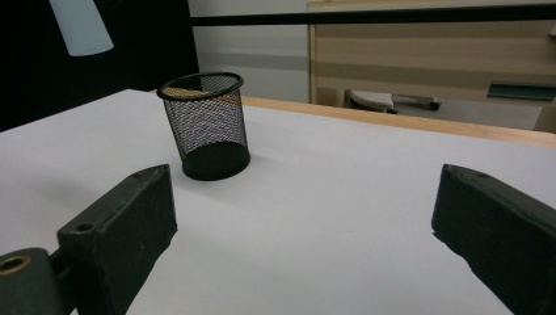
Question: Does a 6.7 inches opening suffice to grasp the cup at (x=201, y=96) across its width?
Answer: Yep

Question: In the real world, how long is the cup at (x=201, y=96)? Report lengths in inches. Tell me briefly.
Answer: That's around 5.0 inches.

Question: Depth reading at the cup at (x=201, y=96)? Report lengths in inches. Tell me briefly.
Answer: 10.5 inches, roughly.

